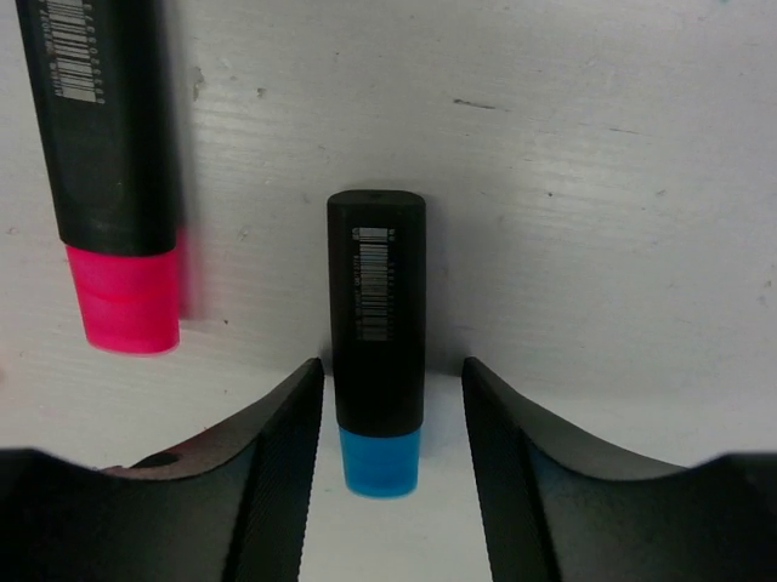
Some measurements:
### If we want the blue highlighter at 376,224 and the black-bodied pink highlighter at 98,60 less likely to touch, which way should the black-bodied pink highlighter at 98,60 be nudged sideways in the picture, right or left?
left

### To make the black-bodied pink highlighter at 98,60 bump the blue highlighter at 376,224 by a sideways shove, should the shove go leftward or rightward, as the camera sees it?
rightward

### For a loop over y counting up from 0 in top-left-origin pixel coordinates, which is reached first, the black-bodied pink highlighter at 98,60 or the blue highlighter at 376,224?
the black-bodied pink highlighter

